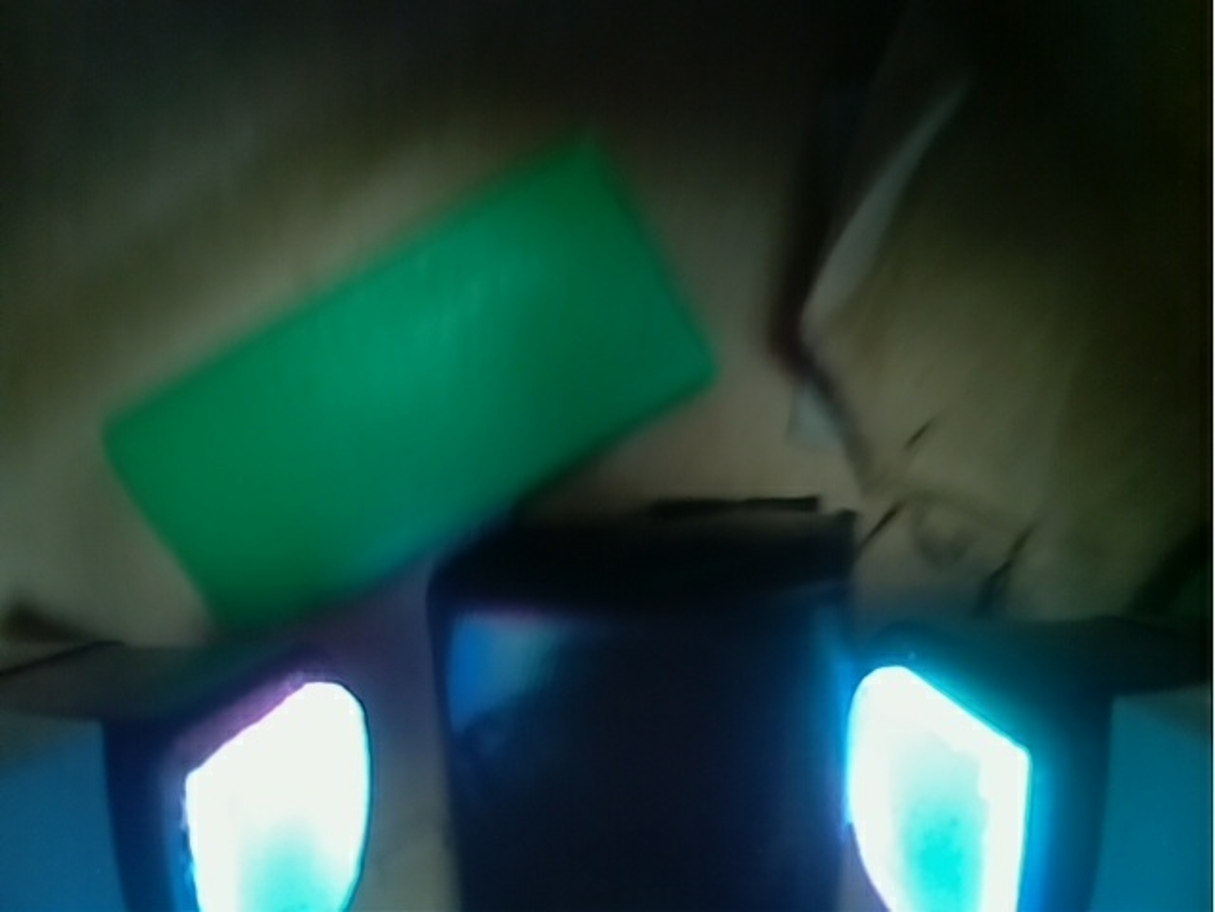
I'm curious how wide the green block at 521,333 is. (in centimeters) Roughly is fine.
That'd be about 3 centimeters.
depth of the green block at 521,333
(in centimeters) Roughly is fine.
I'd estimate 7 centimeters.
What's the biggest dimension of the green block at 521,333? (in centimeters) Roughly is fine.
Looks like 6 centimeters.
